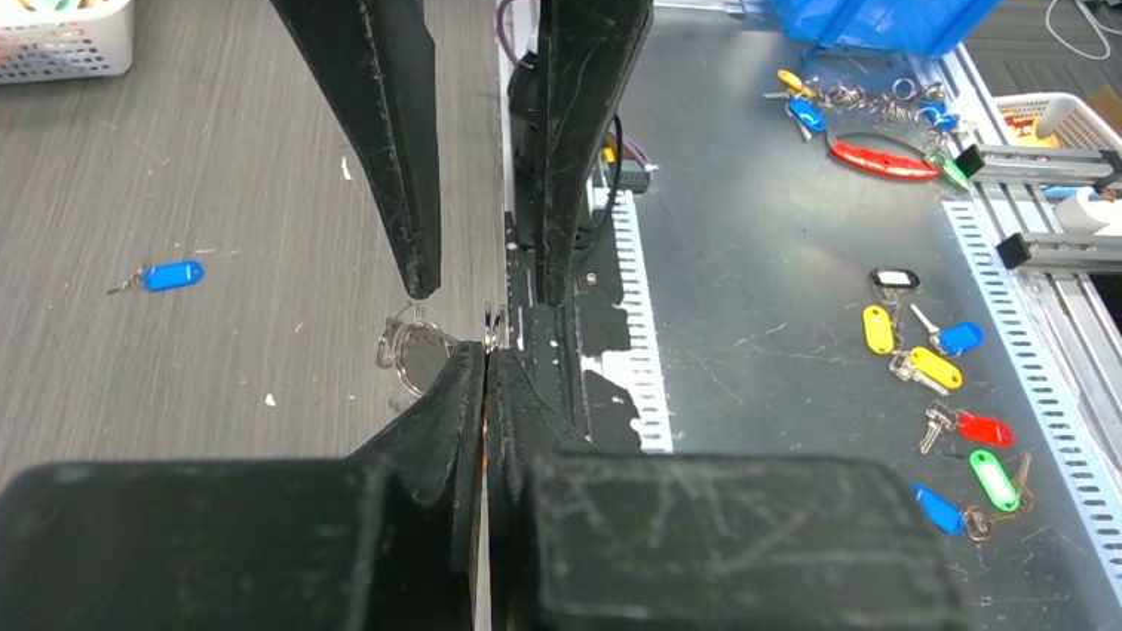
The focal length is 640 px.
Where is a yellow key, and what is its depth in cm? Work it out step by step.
Position in the image: (935, 367)
Endpoints: (912, 352), (962, 384)
Apparent size = sqrt((962 - 912)^2 + (384 - 352)^2) = 59 px
Actual size: about 5.1 cm
Depth = focal length * actual size / apparent size = 640 * 5.1 / 59 = 55.3 cm
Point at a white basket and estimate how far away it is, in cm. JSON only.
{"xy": [70, 43], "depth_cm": 57.9}
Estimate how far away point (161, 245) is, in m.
0.559
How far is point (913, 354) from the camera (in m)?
0.573
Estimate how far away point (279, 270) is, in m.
0.559
